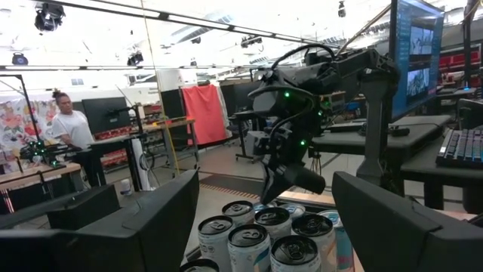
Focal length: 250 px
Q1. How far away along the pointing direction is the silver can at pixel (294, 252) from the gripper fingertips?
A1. 11.8 centimetres

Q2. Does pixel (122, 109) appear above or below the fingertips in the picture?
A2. above

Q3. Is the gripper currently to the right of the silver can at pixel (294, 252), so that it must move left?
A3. no

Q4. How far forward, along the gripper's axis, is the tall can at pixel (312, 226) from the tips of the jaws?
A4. 17.0 centimetres

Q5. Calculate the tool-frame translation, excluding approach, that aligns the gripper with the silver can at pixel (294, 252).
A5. right: 4.7 centimetres, down: 16.0 centimetres

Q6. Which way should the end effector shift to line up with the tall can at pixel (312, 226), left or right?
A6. right

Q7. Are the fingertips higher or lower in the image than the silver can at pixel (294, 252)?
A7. higher

